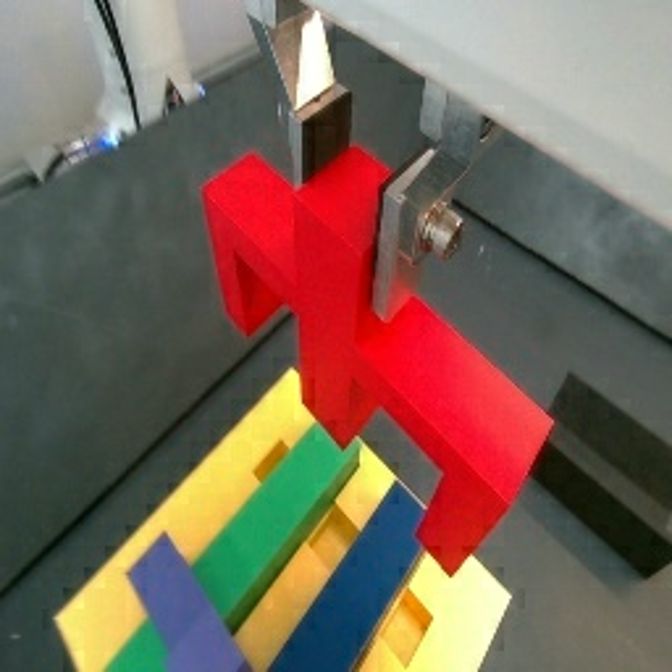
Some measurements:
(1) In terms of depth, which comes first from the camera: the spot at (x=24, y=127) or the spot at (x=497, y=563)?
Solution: The spot at (x=497, y=563).
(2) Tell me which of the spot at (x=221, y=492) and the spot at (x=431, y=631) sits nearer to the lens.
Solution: The spot at (x=431, y=631).
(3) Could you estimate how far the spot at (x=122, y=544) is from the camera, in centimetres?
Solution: 36.5 centimetres.
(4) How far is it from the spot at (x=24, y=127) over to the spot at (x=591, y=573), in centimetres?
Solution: 101.0 centimetres.
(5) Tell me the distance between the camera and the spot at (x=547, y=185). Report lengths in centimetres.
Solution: 54.7 centimetres.
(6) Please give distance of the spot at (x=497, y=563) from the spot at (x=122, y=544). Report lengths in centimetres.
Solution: 33.3 centimetres.
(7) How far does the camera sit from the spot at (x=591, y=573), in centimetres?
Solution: 35.3 centimetres.
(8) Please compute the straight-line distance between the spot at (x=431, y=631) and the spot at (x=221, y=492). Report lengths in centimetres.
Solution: 17.6 centimetres.
